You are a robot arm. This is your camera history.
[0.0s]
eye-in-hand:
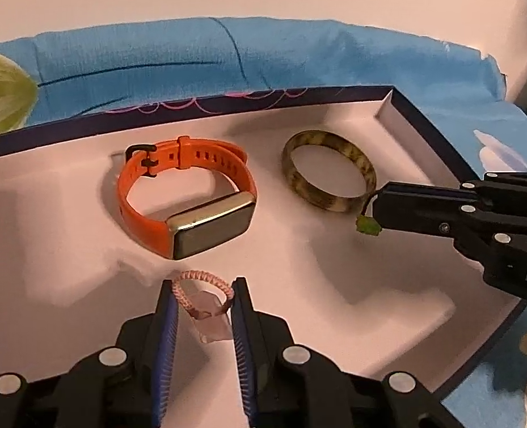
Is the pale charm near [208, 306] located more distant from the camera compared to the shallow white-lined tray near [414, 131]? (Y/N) N.
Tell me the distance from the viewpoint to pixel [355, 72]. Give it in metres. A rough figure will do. About 0.31 m.
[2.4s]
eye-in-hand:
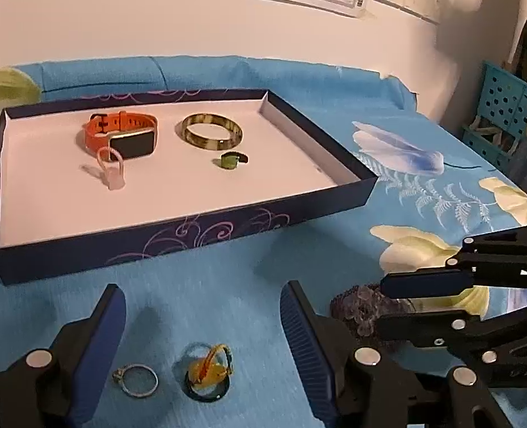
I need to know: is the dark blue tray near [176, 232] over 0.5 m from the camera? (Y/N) N.
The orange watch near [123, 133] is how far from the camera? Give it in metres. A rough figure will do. About 0.26 m.
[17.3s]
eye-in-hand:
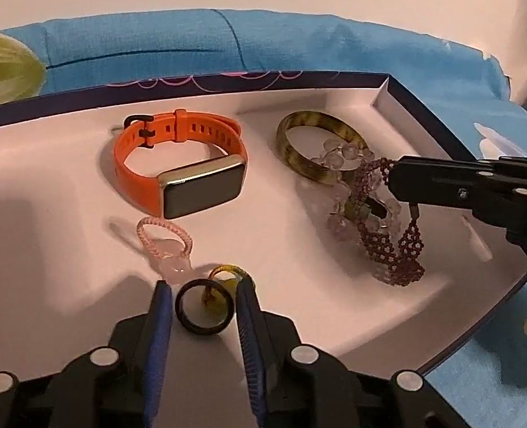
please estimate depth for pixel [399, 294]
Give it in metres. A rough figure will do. About 0.16 m.
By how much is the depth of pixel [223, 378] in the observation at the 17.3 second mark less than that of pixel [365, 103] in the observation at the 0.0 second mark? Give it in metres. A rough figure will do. 0.14 m.
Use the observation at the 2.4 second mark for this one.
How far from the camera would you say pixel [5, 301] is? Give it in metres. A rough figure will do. About 0.15 m.
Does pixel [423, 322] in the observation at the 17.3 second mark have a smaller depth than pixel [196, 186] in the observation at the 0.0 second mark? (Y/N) Y.
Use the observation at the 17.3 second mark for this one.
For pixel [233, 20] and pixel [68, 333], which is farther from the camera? Pixel [233, 20].
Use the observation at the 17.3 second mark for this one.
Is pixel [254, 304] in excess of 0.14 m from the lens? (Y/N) N.
